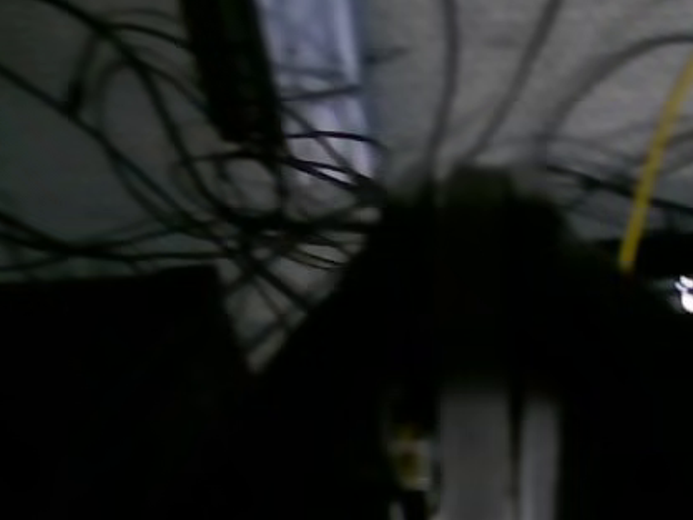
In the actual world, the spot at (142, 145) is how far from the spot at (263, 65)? about 12.5 centimetres
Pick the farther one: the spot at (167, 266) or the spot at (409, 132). the spot at (167, 266)
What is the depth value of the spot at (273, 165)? about 68.1 centimetres
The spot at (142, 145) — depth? about 69.4 centimetres
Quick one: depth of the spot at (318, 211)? about 70.9 centimetres
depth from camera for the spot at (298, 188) about 69.5 centimetres
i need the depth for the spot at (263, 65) about 62.1 centimetres
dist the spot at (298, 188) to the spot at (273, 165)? about 2.7 centimetres
